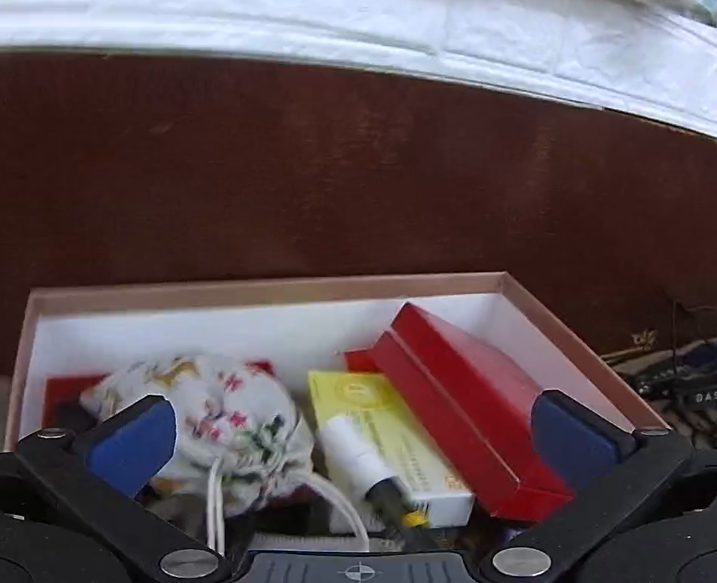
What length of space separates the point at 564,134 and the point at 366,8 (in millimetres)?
160

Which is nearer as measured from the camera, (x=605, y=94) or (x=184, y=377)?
(x=184, y=377)

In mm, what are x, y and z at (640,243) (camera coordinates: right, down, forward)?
(241, -39, 442)

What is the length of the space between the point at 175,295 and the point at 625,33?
1.224ft

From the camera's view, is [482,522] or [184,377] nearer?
[184,377]

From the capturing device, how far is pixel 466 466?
248 mm

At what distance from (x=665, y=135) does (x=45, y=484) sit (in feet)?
1.522

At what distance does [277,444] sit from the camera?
0.666ft

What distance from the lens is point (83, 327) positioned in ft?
0.908

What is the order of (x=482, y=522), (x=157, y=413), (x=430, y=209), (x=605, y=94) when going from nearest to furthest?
(x=157, y=413)
(x=482, y=522)
(x=430, y=209)
(x=605, y=94)

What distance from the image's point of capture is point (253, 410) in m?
0.214

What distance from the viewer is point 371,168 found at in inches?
12.17

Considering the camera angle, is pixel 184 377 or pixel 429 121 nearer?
pixel 184 377

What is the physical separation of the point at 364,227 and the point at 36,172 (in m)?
0.183

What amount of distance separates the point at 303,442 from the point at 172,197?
0.453 ft

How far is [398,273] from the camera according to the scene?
0.351m

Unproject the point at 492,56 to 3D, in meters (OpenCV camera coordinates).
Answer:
(0.086, -0.150, 0.333)

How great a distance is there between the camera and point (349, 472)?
0.796 feet

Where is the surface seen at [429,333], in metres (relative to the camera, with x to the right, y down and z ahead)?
(0.038, 0.023, 0.306)

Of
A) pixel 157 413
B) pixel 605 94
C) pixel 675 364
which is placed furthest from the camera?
pixel 675 364

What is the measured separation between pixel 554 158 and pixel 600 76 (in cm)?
9.0

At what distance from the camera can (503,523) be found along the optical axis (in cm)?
24.5

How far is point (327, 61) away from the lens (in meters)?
0.275
